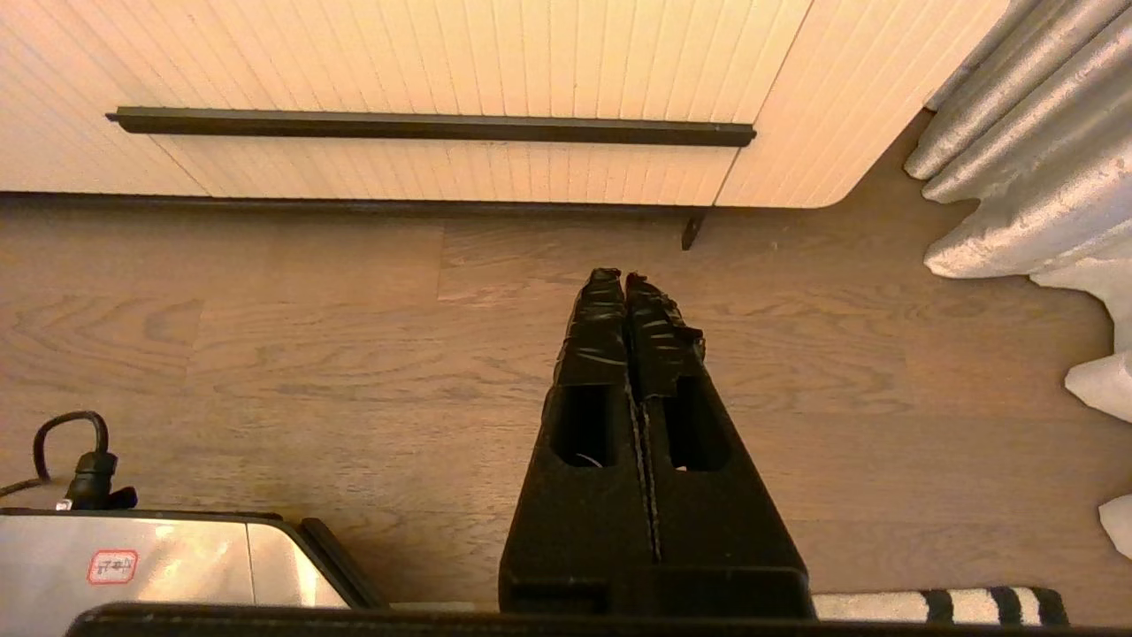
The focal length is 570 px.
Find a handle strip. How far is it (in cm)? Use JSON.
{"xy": [430, 126], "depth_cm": 52.2}
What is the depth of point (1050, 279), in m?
0.750
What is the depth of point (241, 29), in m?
0.439
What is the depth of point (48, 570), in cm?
41.9
